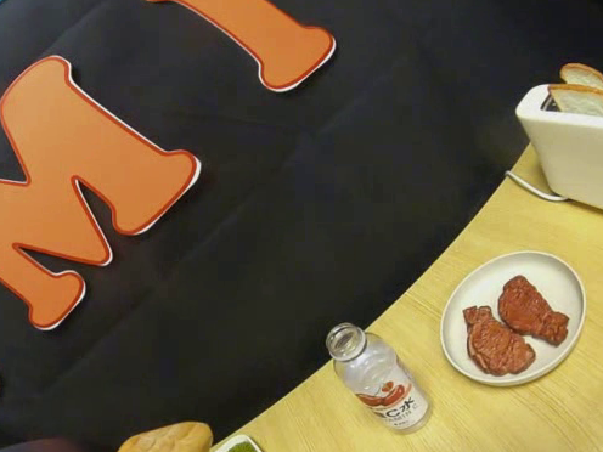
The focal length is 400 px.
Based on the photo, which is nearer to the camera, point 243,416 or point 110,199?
point 110,199

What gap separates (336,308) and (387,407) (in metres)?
0.276

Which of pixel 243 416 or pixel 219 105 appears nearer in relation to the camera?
pixel 219 105

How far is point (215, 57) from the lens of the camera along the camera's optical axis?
498mm

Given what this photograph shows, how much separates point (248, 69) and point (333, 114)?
0.142m

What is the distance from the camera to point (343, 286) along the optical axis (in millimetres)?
636

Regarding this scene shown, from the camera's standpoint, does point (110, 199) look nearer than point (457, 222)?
Yes

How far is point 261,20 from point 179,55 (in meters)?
0.144

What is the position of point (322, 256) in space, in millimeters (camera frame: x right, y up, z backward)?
(34, -53, -611)

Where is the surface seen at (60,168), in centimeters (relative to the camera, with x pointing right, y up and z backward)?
(-31.0, 10.2, -44.3)

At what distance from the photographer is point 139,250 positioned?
0.508 m

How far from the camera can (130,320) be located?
0.523 meters

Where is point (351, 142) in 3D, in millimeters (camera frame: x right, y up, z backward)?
(86, 145, -592)

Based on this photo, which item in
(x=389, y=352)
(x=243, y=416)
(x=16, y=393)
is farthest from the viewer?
(x=243, y=416)

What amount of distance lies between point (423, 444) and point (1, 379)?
67.8cm

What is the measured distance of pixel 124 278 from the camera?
0.508 m

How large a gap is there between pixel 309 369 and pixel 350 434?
0.634ft

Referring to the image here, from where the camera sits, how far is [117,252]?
49.6cm

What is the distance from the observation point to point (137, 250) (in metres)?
0.507

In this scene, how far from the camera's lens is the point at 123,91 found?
0.460 meters

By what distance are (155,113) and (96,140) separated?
0.293 feet

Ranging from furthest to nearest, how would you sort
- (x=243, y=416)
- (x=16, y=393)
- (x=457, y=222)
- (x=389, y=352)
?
(x=457, y=222) > (x=243, y=416) > (x=16, y=393) > (x=389, y=352)

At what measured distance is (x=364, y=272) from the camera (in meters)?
0.644
